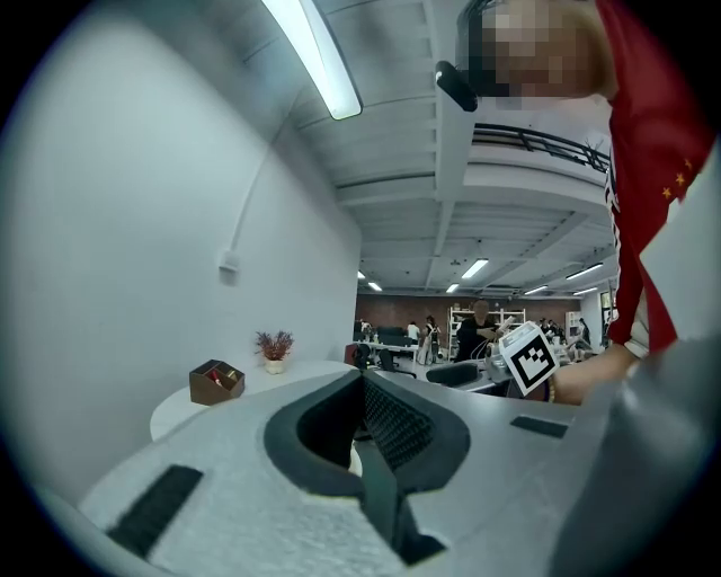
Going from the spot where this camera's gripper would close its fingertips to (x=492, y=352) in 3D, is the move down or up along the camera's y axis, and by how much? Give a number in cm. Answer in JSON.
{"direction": "down", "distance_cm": 5.0}

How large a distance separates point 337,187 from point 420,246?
83.95 inches

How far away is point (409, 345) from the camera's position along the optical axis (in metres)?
4.096

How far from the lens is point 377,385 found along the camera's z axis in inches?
3.47

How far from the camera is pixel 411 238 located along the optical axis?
10.103 ft

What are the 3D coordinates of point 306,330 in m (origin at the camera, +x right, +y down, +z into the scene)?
(-0.477, 0.395, 1.464)

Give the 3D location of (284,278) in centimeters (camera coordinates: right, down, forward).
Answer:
(-55.6, -6.0, 118.6)

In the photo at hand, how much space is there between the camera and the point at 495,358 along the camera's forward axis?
204 millimetres

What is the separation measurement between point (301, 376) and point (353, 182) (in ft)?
6.533

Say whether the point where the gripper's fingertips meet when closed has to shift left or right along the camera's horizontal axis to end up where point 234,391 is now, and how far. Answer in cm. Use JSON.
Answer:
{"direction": "left", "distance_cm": 48.8}

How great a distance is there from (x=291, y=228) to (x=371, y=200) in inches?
40.54

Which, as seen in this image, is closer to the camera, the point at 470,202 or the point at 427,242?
the point at 470,202

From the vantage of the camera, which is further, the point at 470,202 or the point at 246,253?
the point at 470,202

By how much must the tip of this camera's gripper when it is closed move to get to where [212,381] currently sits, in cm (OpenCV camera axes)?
(-52.3, 27.7, 32.4)

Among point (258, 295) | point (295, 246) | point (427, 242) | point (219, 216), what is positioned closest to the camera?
point (219, 216)

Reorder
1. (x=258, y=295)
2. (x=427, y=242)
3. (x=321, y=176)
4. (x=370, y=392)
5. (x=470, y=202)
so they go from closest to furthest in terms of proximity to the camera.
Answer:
(x=370, y=392), (x=258, y=295), (x=321, y=176), (x=470, y=202), (x=427, y=242)

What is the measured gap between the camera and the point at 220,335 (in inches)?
28.08

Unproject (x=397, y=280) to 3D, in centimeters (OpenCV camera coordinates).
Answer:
(114.0, -21.5, 511.3)

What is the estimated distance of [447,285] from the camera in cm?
487.7

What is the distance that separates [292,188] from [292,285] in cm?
78.0

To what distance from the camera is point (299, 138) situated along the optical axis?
3.807 ft

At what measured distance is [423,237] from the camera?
297.1 cm

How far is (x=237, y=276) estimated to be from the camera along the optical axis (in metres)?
0.818

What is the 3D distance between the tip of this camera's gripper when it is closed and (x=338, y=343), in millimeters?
2127

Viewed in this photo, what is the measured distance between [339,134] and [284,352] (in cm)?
177.4

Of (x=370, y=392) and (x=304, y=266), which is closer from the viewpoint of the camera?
(x=370, y=392)

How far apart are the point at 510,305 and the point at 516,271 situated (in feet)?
5.278
